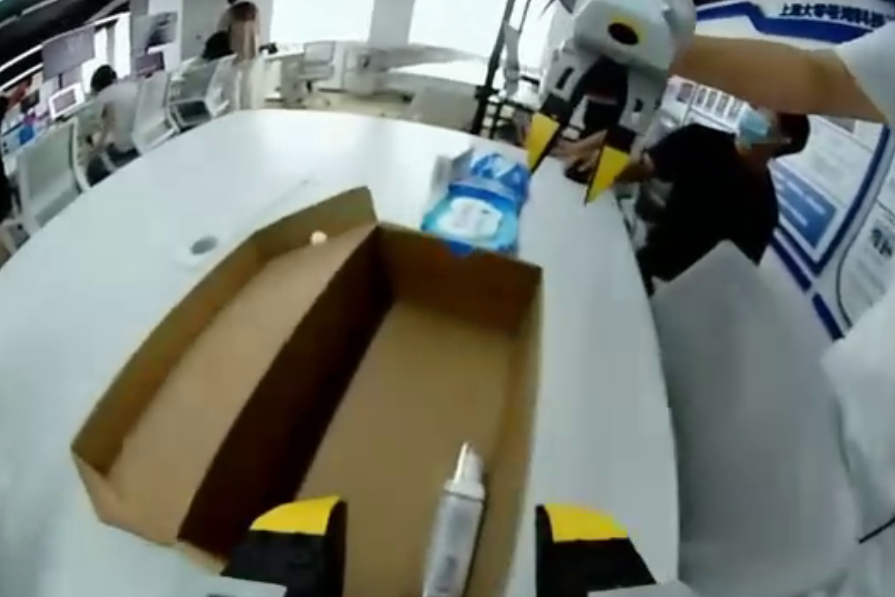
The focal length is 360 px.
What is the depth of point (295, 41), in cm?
345.2
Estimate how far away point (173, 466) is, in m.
0.157
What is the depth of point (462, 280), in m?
0.331
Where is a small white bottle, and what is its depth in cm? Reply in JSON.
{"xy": [450, 553], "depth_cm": 18.9}
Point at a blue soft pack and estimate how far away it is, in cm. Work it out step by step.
Pixel: (478, 208)
Edges: (440, 193), (519, 210)
Size in pixels = √((519 - 440)² + (210 - 193)²) = 81 px
Physical size ≈ 11.5 cm
Distance from the camera = focal length · physical size / size in pixels = 360 · 11.5 / 81 = 51.1 cm
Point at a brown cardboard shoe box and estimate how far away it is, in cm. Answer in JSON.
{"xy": [333, 367], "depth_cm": 28.2}
